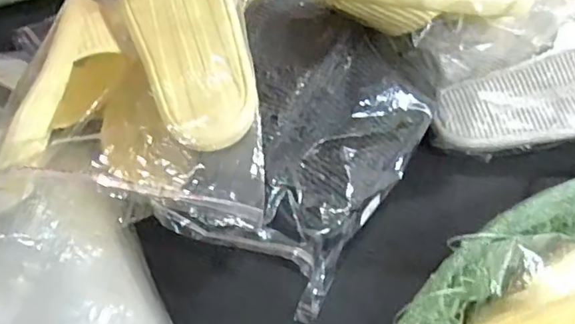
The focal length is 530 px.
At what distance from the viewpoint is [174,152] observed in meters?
0.36

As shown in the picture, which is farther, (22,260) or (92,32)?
(92,32)

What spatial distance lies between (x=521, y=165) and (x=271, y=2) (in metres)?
0.34

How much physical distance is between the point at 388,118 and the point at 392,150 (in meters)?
0.04

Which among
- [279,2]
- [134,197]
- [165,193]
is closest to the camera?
[165,193]

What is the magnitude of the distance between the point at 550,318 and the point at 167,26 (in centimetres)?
51.7

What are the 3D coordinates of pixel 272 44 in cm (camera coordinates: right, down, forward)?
(-1.5, -12.0, 53.0)

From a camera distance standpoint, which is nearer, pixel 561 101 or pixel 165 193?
pixel 165 193

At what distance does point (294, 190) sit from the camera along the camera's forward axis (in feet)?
1.54

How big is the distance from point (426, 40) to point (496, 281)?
0.27 m

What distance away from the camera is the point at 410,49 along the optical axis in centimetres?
59.1

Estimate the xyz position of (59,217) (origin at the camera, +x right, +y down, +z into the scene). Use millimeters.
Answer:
(-196, 48, 453)

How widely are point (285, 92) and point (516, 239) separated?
0.858 ft

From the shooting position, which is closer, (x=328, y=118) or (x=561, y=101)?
(x=328, y=118)

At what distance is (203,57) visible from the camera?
475mm

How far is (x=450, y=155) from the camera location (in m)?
0.60

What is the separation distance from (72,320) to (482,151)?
445 mm

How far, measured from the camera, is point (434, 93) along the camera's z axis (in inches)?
22.93

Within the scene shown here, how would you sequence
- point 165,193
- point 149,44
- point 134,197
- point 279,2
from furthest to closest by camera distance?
point 279,2 > point 149,44 > point 134,197 > point 165,193

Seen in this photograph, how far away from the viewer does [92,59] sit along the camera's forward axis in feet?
1.62

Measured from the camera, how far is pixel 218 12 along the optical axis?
0.49 metres

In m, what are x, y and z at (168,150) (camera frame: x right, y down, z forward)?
(-0.083, -0.008, 0.363)

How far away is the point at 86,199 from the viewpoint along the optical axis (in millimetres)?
450
